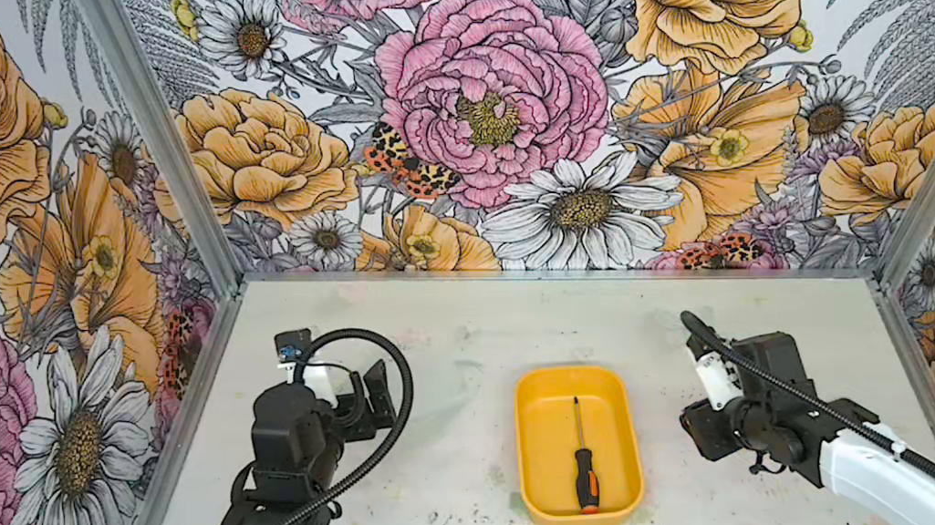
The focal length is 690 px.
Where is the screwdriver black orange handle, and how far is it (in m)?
(587, 494), 0.936 m
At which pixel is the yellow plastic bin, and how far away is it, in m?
(550, 431), 1.044 m
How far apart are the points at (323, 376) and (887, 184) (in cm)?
94.6
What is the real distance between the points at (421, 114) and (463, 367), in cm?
39.3
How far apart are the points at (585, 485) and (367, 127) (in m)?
0.622
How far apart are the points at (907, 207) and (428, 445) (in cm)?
88.7
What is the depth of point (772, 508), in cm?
96.2
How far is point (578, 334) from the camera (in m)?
1.159
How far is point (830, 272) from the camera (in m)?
1.292
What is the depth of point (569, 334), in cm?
115.9
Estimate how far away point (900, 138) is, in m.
1.070
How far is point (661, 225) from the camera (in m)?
1.203
